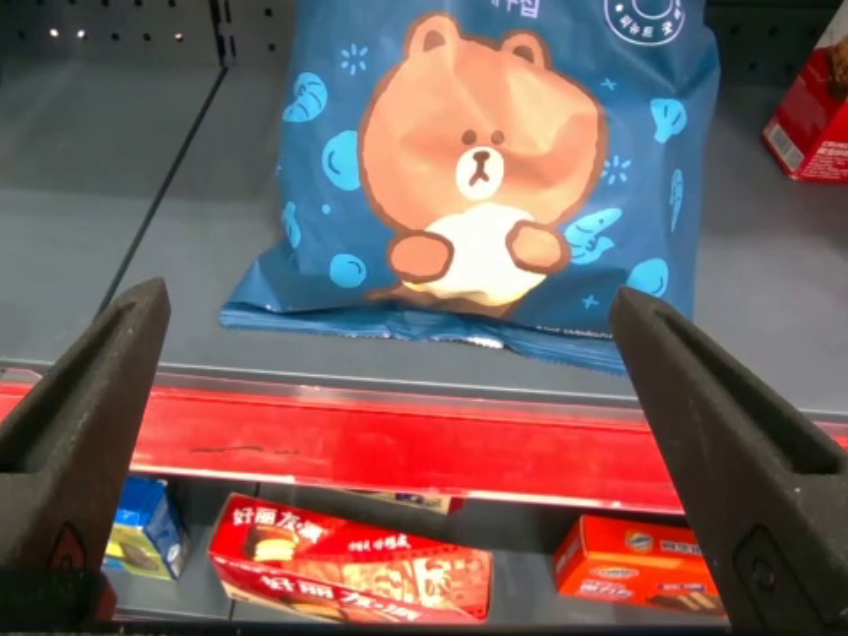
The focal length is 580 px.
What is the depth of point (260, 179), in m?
0.305
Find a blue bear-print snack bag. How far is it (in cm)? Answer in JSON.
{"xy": [497, 159], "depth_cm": 17.4}
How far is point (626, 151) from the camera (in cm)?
17.7
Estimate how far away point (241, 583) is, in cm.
49.0
